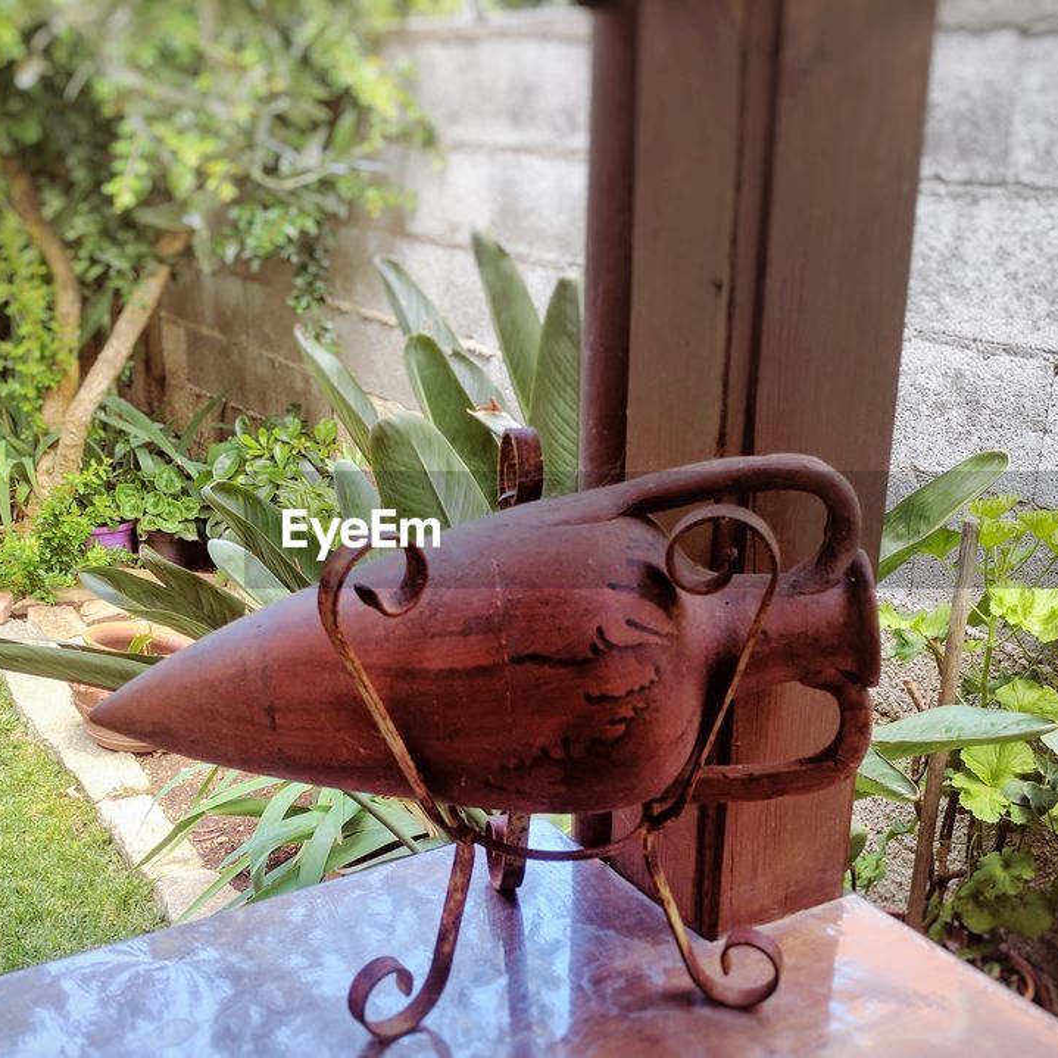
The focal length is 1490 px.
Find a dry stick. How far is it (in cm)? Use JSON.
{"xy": [943, 695], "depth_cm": 222.6}
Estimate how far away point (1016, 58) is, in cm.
155.9
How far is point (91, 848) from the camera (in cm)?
178.0
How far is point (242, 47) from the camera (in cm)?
148.2
